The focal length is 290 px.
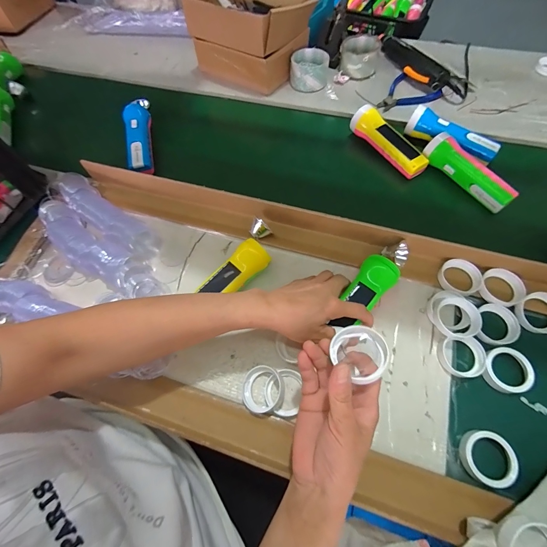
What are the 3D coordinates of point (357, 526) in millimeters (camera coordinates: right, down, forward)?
(98, 294, 338)

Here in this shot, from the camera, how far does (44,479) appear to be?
0.694ft

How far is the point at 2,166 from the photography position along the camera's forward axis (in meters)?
0.487

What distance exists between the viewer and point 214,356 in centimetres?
39.9

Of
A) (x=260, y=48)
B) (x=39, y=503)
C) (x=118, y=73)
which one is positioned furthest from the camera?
(x=118, y=73)

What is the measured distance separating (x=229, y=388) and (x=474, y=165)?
20.73 inches

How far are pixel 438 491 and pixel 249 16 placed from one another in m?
0.784

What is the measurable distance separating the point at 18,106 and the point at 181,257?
2.120ft

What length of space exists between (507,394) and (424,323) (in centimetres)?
12.3

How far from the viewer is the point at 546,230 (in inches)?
18.67

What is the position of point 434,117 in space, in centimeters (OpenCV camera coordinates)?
(30.0, -29.0, 54.0)

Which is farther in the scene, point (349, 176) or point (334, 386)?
point (349, 176)

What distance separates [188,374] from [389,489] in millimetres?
271

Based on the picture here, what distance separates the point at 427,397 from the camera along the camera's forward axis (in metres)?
0.362

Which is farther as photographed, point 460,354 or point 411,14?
point 411,14

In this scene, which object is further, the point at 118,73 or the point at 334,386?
the point at 118,73

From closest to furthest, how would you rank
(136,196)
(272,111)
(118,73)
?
(136,196), (272,111), (118,73)

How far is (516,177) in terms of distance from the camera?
528 millimetres

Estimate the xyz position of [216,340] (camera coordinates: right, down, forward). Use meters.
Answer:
(-0.080, 0.094, 0.409)

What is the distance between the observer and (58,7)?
94.8 centimetres

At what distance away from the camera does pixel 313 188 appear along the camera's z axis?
1.867ft

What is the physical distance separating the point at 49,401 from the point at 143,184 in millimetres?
347

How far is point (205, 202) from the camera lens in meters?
0.484
